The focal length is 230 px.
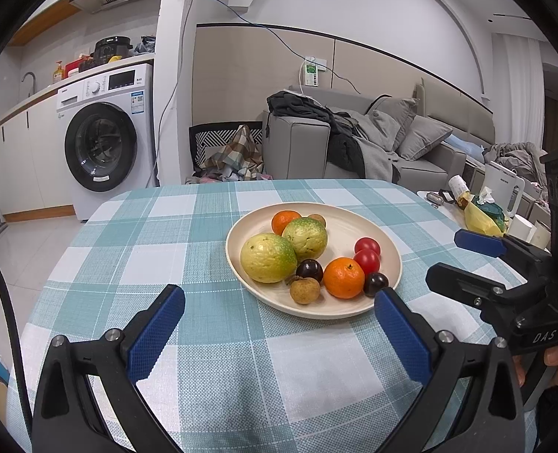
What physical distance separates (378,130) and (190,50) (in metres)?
1.25

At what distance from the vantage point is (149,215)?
322 millimetres

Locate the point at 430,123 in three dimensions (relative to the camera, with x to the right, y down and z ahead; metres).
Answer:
(1.036, -0.698, 1.176)

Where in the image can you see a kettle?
[503,189]

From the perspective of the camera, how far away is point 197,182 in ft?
4.22

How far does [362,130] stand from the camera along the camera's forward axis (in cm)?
114.3

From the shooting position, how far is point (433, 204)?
0.66 metres

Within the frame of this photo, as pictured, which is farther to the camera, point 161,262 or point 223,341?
point 161,262

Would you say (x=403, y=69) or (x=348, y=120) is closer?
(x=348, y=120)

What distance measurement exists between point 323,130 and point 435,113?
155.9cm

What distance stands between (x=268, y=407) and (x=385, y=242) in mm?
224

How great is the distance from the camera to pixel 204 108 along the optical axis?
4.496 feet

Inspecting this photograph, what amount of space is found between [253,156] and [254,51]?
0.78m

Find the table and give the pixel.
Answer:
(174,225)

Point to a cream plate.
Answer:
[359,225]

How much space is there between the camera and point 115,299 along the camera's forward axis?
0.586ft

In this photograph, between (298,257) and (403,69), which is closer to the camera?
(298,257)

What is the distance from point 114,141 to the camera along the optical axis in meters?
0.95

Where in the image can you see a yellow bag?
(483, 214)

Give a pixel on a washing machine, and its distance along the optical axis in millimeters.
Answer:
(100, 145), 951 millimeters

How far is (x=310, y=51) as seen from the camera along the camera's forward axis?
1266 millimetres

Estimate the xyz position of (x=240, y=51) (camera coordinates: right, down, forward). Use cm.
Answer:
(-26.1, -119.0, 118.8)

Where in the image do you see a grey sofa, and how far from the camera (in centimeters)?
(422, 173), 112.9 centimeters
